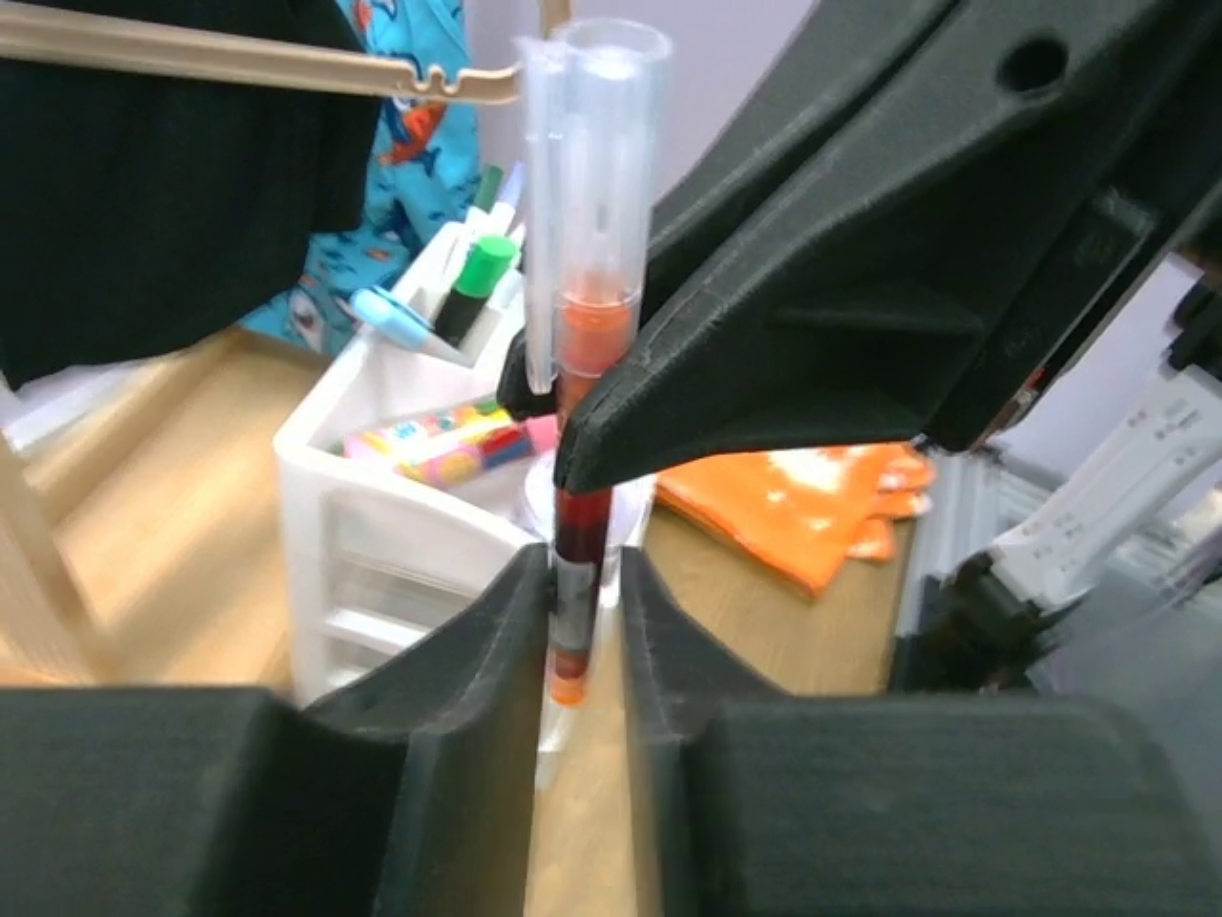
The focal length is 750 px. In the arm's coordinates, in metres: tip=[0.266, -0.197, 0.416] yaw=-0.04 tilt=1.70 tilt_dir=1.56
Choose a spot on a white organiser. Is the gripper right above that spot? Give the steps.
White organiser: pixel (388, 554)
Going straight down, the gripper lands at: (584, 561)
Offset right in the picture ≈ -0.066 m
Offset up in the picture ≈ 0.142 m
Picture right, in the arm's axes = (cos(yaw), sin(yaw)) = (cos(-0.04), sin(-0.04)) = (0.999, -0.040)
Picture up, in the arm's axes = (-sin(yaw), cos(yaw)) = (0.040, 0.999)
Move = offset right × picture right + offset up × picture up = -0.066 × (0.999, -0.040) + 0.142 × (0.040, 0.999) = (-0.060, 0.144) m
Goal = tip + move = (0.266, -0.197) + (-0.060, 0.144) = (0.206, -0.053) m
Distance to move = √((-0.060)² + 0.144²) = 0.156 m
Lined up (within 0.02 m)? 0.156 ≥ 0.02, so no
